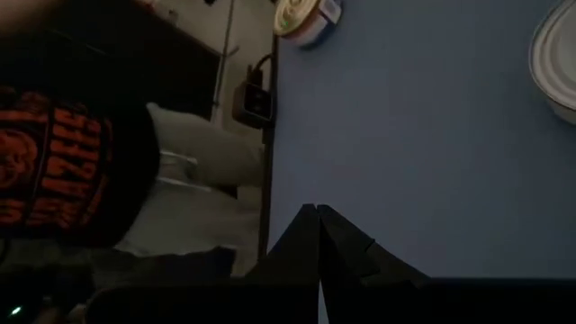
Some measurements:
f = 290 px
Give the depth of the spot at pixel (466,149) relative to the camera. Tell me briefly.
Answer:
The spot at pixel (466,149) is at a depth of 8.0 in.
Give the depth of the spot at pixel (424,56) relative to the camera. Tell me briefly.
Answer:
The spot at pixel (424,56) is at a depth of 9.8 in.
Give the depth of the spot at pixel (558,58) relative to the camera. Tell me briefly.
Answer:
The spot at pixel (558,58) is at a depth of 6.1 in.
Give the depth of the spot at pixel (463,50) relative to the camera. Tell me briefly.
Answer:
The spot at pixel (463,50) is at a depth of 8.9 in.
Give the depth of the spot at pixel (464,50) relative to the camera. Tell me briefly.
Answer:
The spot at pixel (464,50) is at a depth of 8.8 in.
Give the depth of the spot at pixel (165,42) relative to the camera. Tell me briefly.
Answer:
The spot at pixel (165,42) is at a depth of 89.0 in.
